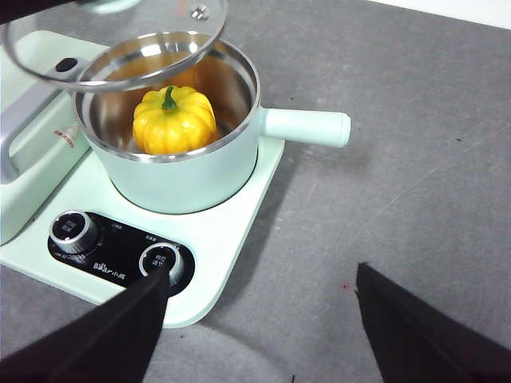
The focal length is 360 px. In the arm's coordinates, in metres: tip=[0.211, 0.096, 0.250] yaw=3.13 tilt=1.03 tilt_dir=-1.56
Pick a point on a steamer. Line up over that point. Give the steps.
Steamer: pixel (184, 179)
Where the gripper would land: below the picture
Gap right in the picture ≈ -0.068 m
Gap up in the picture ≈ 0.133 m
Picture right, in the arm's axes = (cos(yaw), sin(yaw)) = (cos(3.13), sin(3.13)) = (-1.000, 0.012)
Picture up, in the arm's axes = (-sin(yaw), cos(yaw)) = (-0.012, -1.000)
Move = gap right × picture right + gap up × picture up = -0.068 × (-1.000, 0.012) + 0.133 × (-0.012, -1.000) = (0.066, -0.134) m
Goal = tip + move = (0.211, 0.096) + (0.066, -0.134) = (0.277, -0.038) m
Distance to move = √(0.066² + (-0.134)²) = 0.149 m
Lined up to begin with (within 0.02 m)? 0.149 ≥ 0.02, so no
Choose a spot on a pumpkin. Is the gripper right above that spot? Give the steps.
Pumpkin: pixel (174, 120)
Where the gripper would land: below the picture
Gap right in the picture ≈ -0.087 m
Gap up in the picture ≈ 0.205 m
Picture right, in the arm's axes = (cos(yaw), sin(yaw)) = (cos(3.13), sin(3.13)) = (-1.000, 0.012)
Picture up, in the arm's axes = (-sin(yaw), cos(yaw)) = (-0.012, -1.000)
Move = gap right × picture right + gap up × picture up = -0.087 × (-1.000, 0.012) + 0.205 × (-0.012, -1.000) = (0.085, -0.206) m
Goal = tip + move = (0.211, 0.096) + (0.085, -0.206) = (0.296, -0.110) m
Distance to move = √(0.085² + (-0.206)²) = 0.223 m
Lined up (within 0.02 m)? 0.223 ≥ 0.02, so no
